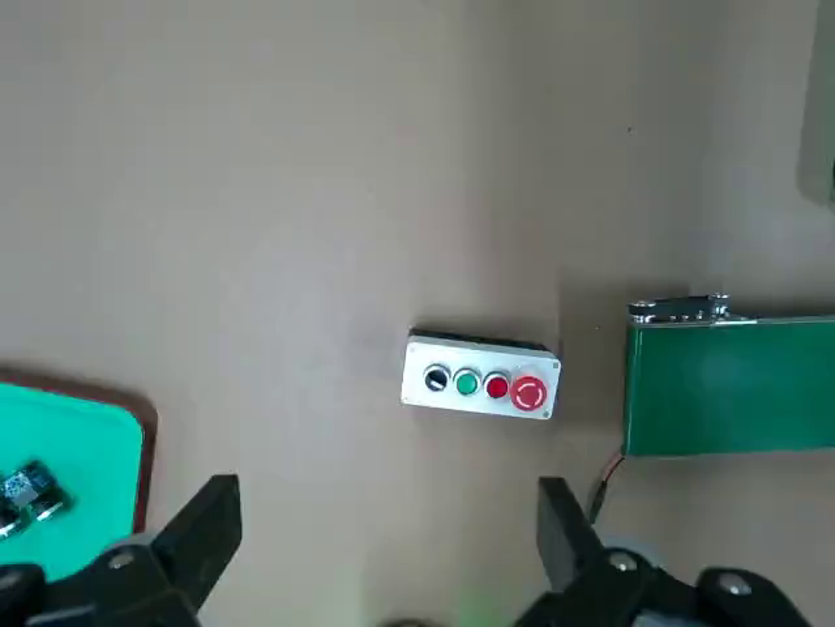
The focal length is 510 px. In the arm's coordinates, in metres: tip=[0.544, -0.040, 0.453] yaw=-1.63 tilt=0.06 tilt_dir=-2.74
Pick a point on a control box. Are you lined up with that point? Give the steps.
Control box: at (465, 372)
Where the gripper would land: (408, 294)
Gap right in the image ≈ 0.061 m
Gap up in the image ≈ -0.078 m
Image right, in the arm's axes = (cos(yaw), sin(yaw)) = (cos(-1.63), sin(-1.63)) = (-0.059, -0.998)
Image up, in the arm's axes = (-sin(yaw), cos(yaw)) = (0.998, -0.059)
Move = gap right * image right + gap up * image up = 0.061 * (-0.059, -0.998) + (-0.078) * (0.998, -0.059) = (-0.081, -0.056) m
New position = tip + move = (0.544, -0.040) + (-0.081, -0.056) = (0.463, -0.096) m
Distance to move = sqrt((-0.081)^2 + (-0.056)^2) = 0.098 m
Lined up (within 0.02 m)? 0.098 >= 0.02, so no
